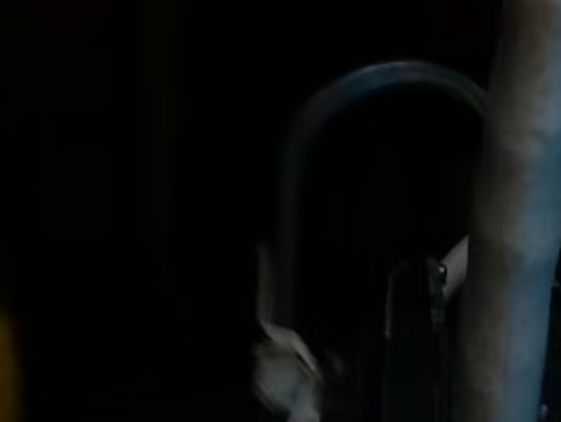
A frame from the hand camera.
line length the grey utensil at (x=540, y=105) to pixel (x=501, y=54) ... 0.6 centimetres
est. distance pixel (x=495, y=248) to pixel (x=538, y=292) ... 0.6 centimetres
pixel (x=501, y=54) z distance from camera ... 6.2 centimetres
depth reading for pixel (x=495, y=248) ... 6.2 centimetres
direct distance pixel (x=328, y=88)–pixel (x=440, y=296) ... 37.1 centimetres
